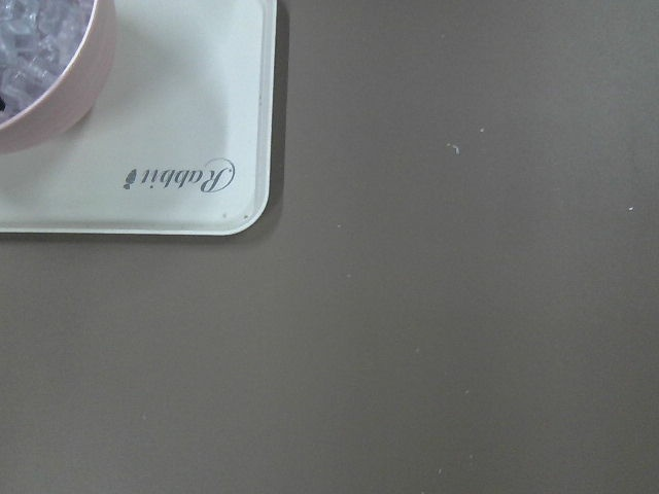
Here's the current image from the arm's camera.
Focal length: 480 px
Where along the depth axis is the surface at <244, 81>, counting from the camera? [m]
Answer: 0.390 meters
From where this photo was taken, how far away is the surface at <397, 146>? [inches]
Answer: 15.1 inches
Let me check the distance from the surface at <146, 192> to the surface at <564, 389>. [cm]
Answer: 35.3 centimeters
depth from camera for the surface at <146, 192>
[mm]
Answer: 375 millimeters
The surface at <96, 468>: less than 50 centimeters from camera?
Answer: yep
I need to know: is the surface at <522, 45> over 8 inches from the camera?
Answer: yep
